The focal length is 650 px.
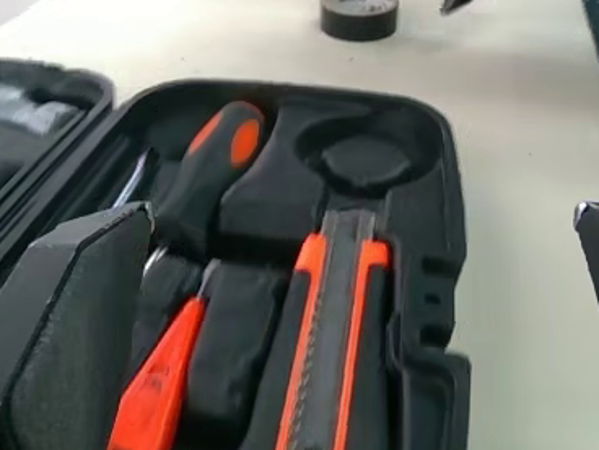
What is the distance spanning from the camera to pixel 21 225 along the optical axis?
213mm

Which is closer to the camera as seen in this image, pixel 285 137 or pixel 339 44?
pixel 285 137

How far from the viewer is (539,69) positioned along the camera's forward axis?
1.186ft

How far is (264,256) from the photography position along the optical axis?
0.226 metres

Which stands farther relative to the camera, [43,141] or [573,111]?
[573,111]

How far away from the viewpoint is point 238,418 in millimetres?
170

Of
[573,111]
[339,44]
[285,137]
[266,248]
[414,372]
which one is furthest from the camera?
[339,44]

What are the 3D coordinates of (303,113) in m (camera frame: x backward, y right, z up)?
(-0.279, 0.002, 0.049)

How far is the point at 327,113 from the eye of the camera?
0.915 feet

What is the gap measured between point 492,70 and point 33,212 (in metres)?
0.260

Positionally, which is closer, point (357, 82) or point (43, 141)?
point (43, 141)

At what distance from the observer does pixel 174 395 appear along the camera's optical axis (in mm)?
170

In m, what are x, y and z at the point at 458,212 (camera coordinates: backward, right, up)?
(-0.214, 0.053, 0.004)

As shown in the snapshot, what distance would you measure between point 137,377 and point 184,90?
0.156 m

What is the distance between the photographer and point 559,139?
30.5 centimetres

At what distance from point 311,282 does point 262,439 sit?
0.055 meters

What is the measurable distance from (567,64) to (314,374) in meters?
0.277

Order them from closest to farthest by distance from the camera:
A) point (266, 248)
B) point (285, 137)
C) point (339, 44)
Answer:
point (266, 248)
point (285, 137)
point (339, 44)

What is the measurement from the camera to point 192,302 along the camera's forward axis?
0.637 ft

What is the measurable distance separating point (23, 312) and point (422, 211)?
171 millimetres

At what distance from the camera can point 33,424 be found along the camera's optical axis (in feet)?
0.211

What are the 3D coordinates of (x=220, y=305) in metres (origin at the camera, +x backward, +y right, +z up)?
(-0.191, -0.023, -0.023)

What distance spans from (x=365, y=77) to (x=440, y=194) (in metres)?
0.152
